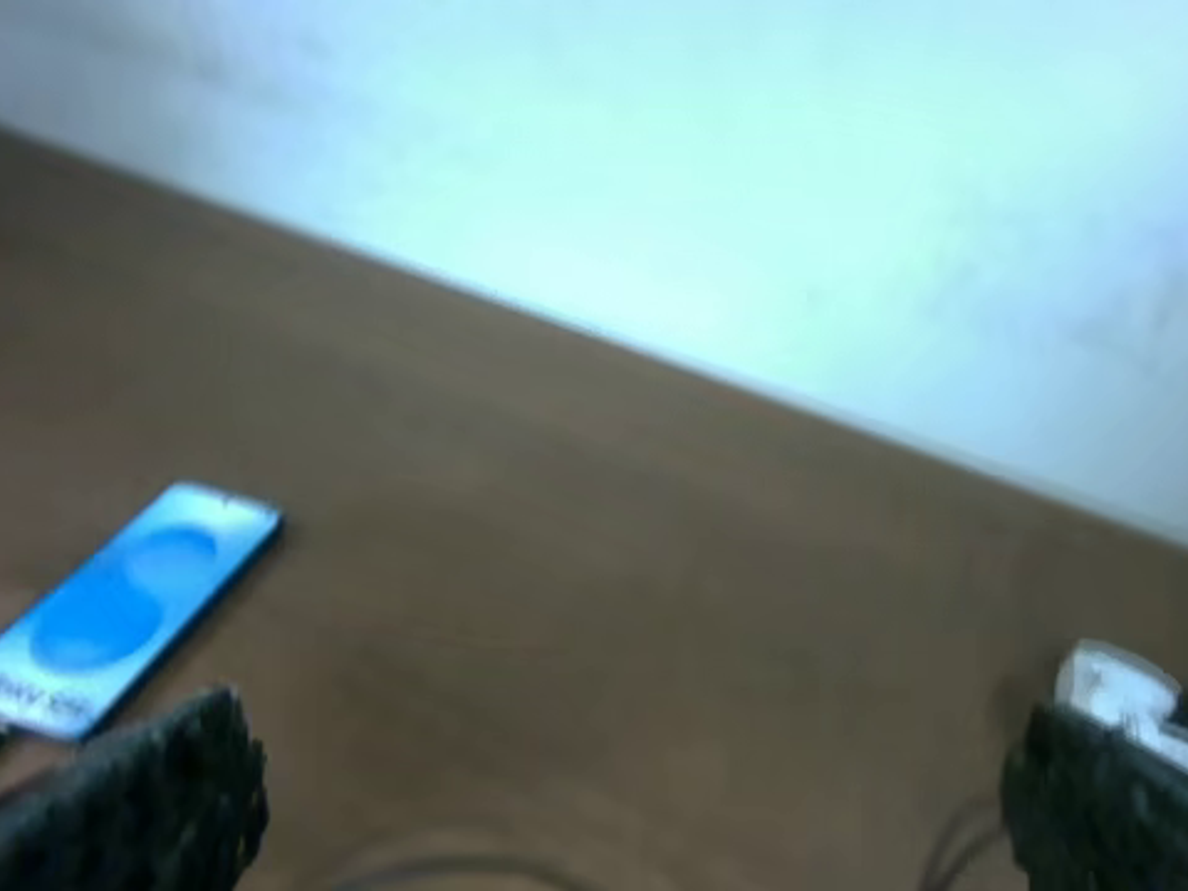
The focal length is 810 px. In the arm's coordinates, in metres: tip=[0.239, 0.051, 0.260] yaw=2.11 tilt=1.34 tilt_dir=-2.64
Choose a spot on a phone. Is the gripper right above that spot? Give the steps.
Phone: at (45, 681)
Spot straight below the gripper: below the picture
Gap right in the picture: about -0.238 m
Gap up in the picture: about 0.168 m
Picture right, in the arm's axes = (cos(yaw), sin(yaw)) = (cos(2.11), sin(2.11)) = (-0.513, 0.858)
Picture up, in the arm's axes = (-sin(yaw), cos(yaw)) = (-0.858, -0.513)
Move = gap right * picture right + gap up * picture up = -0.238 * (-0.513, 0.858) + 0.168 * (-0.858, -0.513) = (-0.022, -0.290) m
New position = tip + move = (0.239, 0.051) + (-0.022, -0.290) = (0.217, -0.239) m
Length of the move = sqrt((-0.022)^2 + (-0.290)^2) = 0.291 m
Lined up (within 0.02 m)? 0.291 >= 0.02, so no
